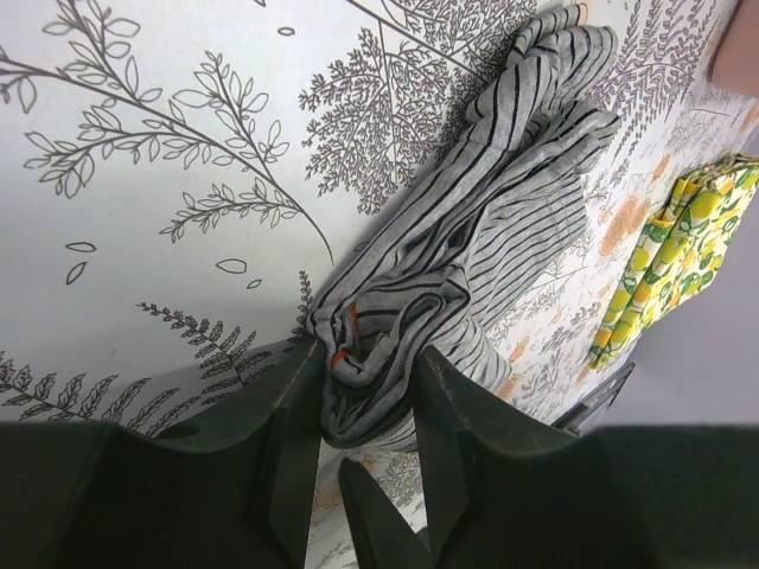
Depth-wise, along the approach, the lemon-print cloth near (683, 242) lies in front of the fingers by 19.5 cm.
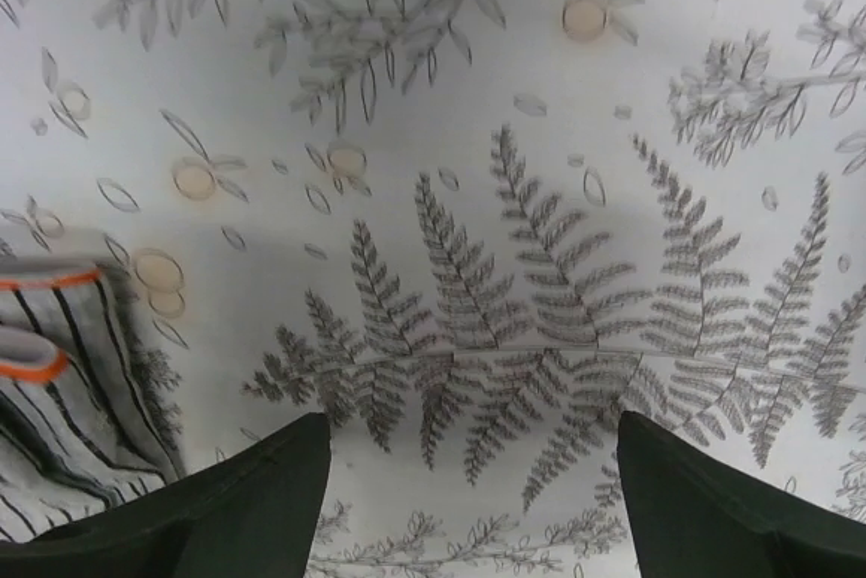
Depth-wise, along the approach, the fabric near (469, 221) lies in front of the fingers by 2.5 cm.
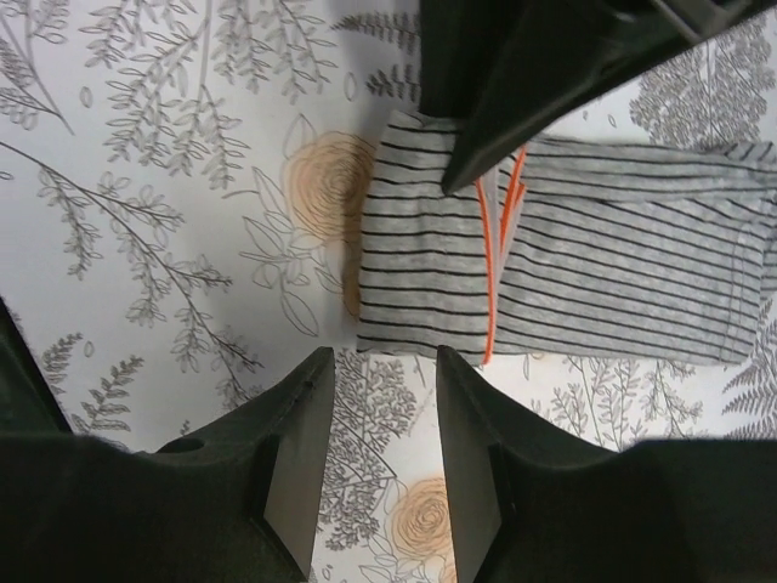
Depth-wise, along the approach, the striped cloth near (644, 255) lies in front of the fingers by 7.4 cm.
